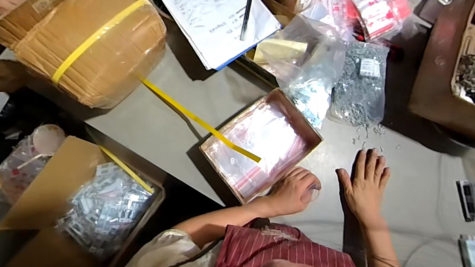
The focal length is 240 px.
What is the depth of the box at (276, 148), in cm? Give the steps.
Edges: (221, 177), (301, 112)
True size ≈ 26.3 cm
Apparent size = √((301 - 221)² + (177 - 112)²) = 103 px
Distance = focal length · true size / apparent size = 240 · 26.3 / 103 = 61.3 cm
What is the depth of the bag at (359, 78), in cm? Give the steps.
Edges: (366, 42), (353, 125)
True size ≈ 22.6 cm
Apparent size = √((366 - 353)² + (125 - 42)²) = 84 px
Distance = focal length · true size / apparent size = 240 · 22.6 / 84 = 64.6 cm
